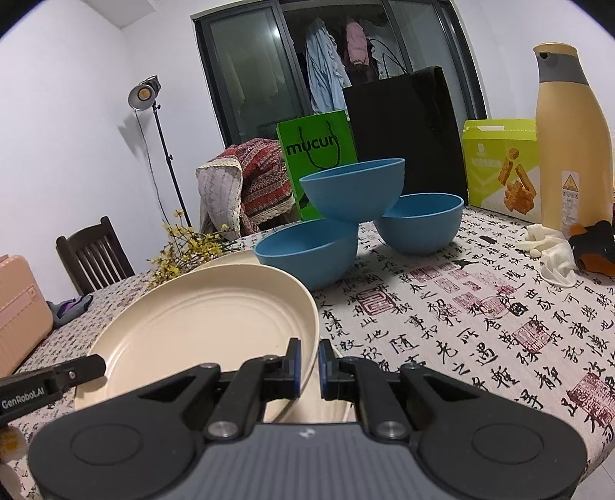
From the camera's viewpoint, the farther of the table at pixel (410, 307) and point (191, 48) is point (191, 48).
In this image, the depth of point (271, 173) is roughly 46.8 inches.
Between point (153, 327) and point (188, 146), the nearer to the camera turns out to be point (153, 327).
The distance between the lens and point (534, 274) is 11.0 inches.
